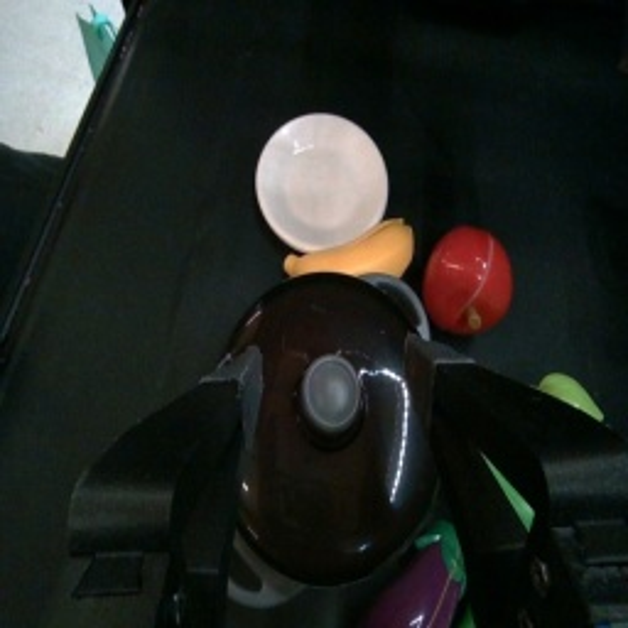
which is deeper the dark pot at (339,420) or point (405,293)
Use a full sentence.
Of the dark pot at (339,420) and point (405,293), the more distant from the viewpoint is point (405,293).

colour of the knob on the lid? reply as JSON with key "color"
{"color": "gray"}

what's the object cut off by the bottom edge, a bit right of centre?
a toy eggplant

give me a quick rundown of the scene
A dark lidded pot sits between the black gripper fingers on a black surface. A pale round dish and a yellow banana are just beyond it, with a red apple-like fruit to the right. A purple eggplant and some green items are partly hidden near the bottom and right.

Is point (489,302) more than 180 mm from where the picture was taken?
Yes.

